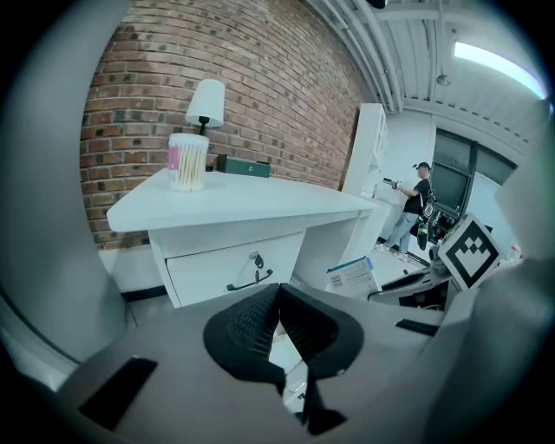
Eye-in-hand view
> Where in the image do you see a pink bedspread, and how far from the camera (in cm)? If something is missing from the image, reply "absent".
absent
> box visible?
Yes
